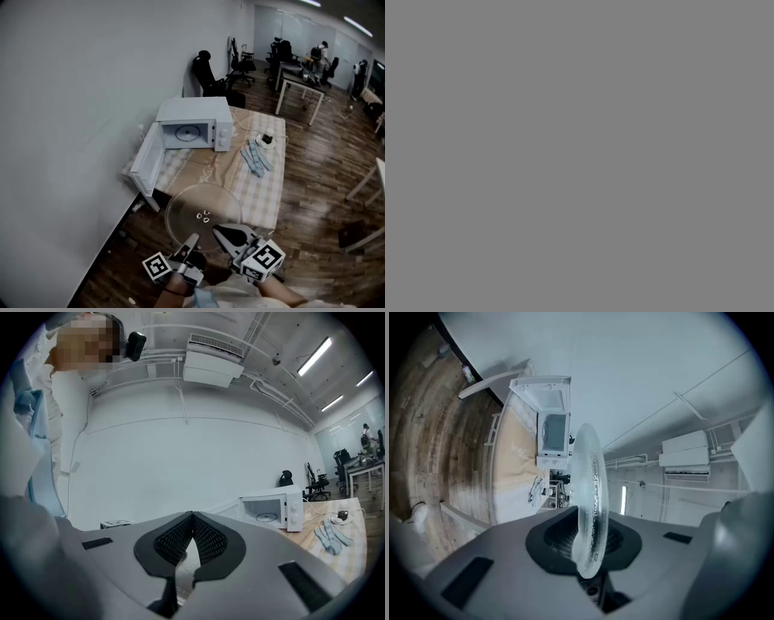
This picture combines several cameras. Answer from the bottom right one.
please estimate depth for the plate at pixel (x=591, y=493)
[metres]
It's roughly 0.087 metres from the lens.
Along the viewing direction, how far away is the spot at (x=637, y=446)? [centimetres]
Roughly 237.2 centimetres from the viewpoint.
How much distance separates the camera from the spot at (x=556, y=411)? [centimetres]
Around 55.0 centimetres.
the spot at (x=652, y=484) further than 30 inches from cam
Yes.
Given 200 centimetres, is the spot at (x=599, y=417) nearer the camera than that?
Yes.
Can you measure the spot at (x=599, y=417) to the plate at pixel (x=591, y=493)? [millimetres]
~1456 millimetres
